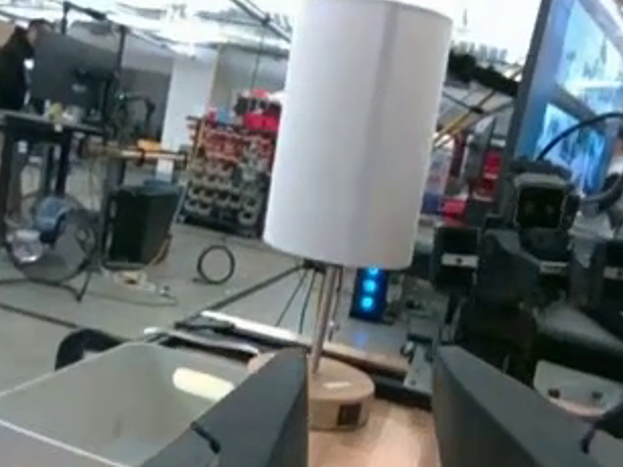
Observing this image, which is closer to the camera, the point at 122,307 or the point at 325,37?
the point at 325,37

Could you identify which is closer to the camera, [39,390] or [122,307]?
[39,390]

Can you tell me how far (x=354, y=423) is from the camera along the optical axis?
21.56 inches

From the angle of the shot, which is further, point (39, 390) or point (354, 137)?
point (354, 137)

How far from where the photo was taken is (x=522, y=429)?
0.074 m

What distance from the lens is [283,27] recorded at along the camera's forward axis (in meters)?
4.396

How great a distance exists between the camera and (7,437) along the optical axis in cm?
36.2

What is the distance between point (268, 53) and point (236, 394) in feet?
15.230

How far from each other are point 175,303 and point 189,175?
121.6 cm

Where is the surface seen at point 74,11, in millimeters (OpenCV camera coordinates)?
(-1591, -1484, 4460)

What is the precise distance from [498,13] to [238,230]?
2.056 m

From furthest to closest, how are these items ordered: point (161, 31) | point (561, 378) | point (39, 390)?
point (161, 31) → point (561, 378) → point (39, 390)

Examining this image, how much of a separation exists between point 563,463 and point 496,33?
433.2cm

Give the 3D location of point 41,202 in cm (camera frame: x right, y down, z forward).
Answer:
(-145.0, -16.5, 353.7)

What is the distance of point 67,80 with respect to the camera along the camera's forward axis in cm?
364.1

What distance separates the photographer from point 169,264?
3557 mm

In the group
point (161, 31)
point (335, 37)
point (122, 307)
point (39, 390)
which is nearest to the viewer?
point (39, 390)

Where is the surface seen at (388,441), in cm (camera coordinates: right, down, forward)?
(5.9, 16.1, 50.0)

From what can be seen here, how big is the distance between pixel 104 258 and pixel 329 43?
317.5cm

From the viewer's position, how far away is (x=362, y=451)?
1.567 feet

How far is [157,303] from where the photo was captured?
9.766 ft

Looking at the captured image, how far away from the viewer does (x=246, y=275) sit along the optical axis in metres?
3.592

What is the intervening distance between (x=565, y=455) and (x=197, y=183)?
4.040 metres
